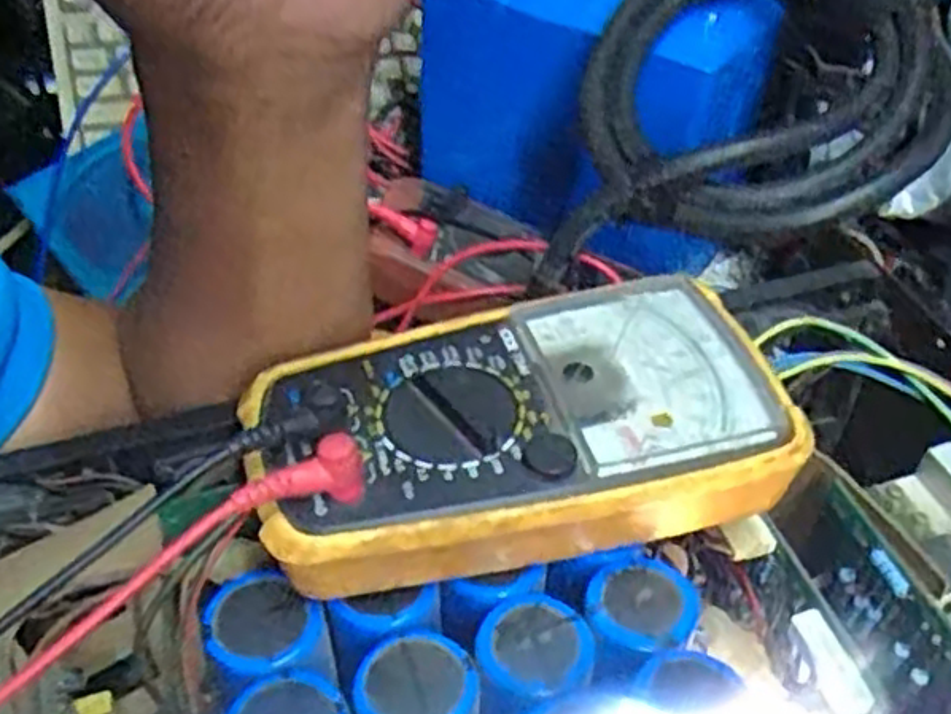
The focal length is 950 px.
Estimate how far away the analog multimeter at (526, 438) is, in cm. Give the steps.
Opposite edges: (259, 532), (808, 420)
Physical size ≈ 17.4 cm
Size in pixels = √((808 − 259)² + (532 − 420)²) = 560 px
Depth = focal length × physical size ÷ size in pixels = 950 × 17.4 ÷ 560 = 29.5 cm
